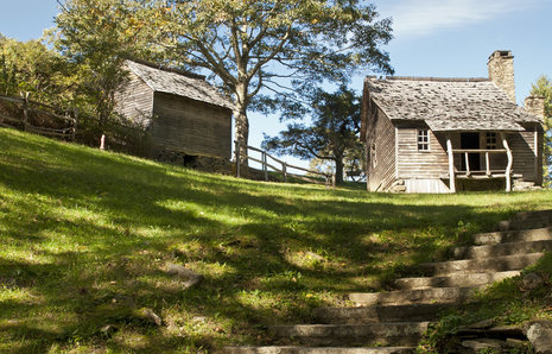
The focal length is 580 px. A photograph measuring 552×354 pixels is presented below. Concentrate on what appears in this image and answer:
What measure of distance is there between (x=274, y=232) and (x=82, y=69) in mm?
23133

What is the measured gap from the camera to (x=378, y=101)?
108 ft

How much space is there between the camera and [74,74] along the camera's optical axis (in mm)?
30090

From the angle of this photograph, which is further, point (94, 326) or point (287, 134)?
point (287, 134)

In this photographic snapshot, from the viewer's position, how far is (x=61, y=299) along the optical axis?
6.90m

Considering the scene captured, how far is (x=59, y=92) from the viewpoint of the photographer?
1145 inches

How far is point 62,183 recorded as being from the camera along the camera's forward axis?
12727mm

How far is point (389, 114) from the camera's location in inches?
1231

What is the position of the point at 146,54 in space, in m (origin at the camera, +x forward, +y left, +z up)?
(32.45, 7.31, 6.91)

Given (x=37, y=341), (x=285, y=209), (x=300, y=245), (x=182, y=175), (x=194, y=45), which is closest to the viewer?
(x=37, y=341)

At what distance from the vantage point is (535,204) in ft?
49.7

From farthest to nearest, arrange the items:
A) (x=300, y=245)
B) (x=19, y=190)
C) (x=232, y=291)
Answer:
(x=19, y=190) → (x=300, y=245) → (x=232, y=291)

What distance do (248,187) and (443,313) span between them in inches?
538

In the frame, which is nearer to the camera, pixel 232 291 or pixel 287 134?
pixel 232 291

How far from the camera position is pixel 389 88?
35015 millimetres

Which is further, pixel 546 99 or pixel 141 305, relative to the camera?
pixel 546 99

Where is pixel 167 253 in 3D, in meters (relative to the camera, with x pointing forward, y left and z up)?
(8.49, 1.62, -1.15)

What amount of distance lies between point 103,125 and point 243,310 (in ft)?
67.2

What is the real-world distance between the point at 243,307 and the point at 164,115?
87.8 ft

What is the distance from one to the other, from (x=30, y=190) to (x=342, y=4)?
2663 cm

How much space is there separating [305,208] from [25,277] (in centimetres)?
752

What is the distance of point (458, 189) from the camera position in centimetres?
3174

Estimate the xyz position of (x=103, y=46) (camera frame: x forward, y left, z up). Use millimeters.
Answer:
(29436, 8852, 6661)
